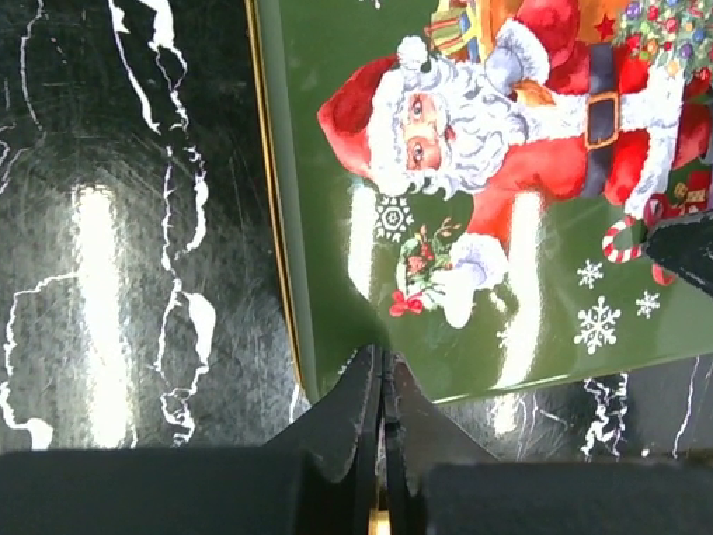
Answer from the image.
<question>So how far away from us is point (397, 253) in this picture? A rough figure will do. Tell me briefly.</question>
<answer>15 cm, roughly.</answer>
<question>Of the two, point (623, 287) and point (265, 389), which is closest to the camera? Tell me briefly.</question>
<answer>That's point (623, 287).</answer>
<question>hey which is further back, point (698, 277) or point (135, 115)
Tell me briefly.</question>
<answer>The more distant is point (135, 115).</answer>
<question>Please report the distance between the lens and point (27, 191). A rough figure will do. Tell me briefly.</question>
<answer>18 cm from the camera.</answer>
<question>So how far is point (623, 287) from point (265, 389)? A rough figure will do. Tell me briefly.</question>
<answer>Best guess: 14 cm.</answer>
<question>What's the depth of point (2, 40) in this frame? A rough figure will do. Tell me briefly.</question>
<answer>About 17 cm.</answer>
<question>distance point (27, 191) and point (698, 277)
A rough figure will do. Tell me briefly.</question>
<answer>~21 cm</answer>
